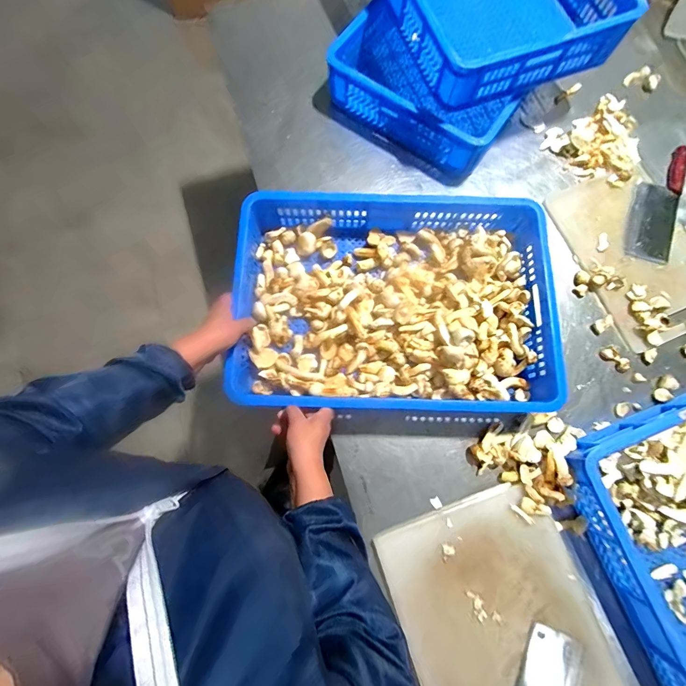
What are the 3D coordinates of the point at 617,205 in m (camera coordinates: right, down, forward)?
(0.619, -0.310, 0.763)

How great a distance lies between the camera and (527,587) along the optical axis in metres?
0.579

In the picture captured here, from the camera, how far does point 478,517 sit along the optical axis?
0.609m

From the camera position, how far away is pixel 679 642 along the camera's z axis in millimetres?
552

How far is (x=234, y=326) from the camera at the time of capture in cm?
55.5

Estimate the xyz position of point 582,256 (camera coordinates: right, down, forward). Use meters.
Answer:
(0.522, -0.189, 0.737)

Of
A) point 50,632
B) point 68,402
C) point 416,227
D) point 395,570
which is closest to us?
point 50,632

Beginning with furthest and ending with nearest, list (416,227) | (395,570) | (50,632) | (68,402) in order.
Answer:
(416,227) > (395,570) > (68,402) > (50,632)

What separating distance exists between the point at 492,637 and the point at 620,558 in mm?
253

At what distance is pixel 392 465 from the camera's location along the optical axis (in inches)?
25.36

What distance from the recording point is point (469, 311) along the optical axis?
0.674 metres

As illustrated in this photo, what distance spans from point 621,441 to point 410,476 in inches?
14.27

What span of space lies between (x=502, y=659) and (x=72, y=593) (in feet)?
2.210

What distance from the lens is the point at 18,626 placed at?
0.148 meters

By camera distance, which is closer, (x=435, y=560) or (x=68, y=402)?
(x=68, y=402)

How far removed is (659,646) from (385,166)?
1022 millimetres

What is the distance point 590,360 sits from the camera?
27.61 inches

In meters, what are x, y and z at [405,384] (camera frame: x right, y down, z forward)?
(0.120, 0.080, 0.644)

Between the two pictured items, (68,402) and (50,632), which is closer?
(50,632)

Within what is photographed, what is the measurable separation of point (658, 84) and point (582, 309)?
2.173 ft

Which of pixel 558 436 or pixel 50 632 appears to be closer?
pixel 50 632

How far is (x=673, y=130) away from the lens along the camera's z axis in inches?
32.56

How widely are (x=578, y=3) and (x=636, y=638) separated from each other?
1316 mm
